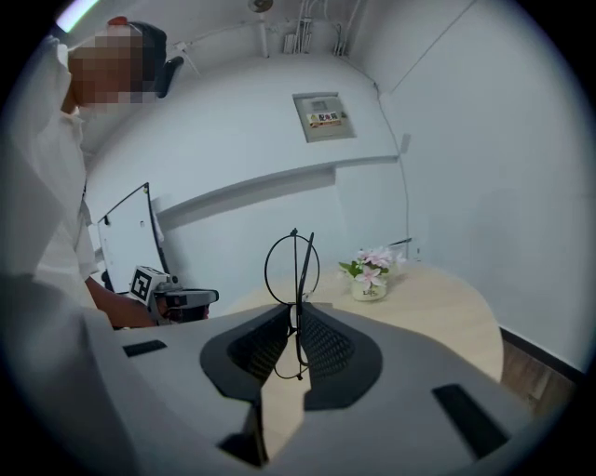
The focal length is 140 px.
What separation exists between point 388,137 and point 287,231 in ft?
4.215

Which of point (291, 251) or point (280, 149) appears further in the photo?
point (291, 251)

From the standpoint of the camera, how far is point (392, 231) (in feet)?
3.717

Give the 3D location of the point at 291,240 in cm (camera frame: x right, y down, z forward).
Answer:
(-6.8, 4.2, 120.6)

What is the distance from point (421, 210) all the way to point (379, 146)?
2.217 ft

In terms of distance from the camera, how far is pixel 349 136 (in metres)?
1.032

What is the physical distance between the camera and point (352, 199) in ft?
3.619

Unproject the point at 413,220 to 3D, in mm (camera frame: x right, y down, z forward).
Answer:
(1047, -136, 1096)

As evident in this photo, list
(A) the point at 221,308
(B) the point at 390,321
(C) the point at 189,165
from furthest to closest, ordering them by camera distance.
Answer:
(A) the point at 221,308
(C) the point at 189,165
(B) the point at 390,321

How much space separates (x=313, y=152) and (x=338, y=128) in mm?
368

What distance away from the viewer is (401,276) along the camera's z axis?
1.690ft

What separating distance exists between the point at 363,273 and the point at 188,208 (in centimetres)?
148.9

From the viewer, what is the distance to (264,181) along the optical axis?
1.150 m

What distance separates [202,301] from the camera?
0.248m

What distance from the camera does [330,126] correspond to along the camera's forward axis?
102.6cm

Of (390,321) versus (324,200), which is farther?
(324,200)

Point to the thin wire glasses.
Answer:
[300,279]

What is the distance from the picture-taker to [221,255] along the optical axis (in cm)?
118.2
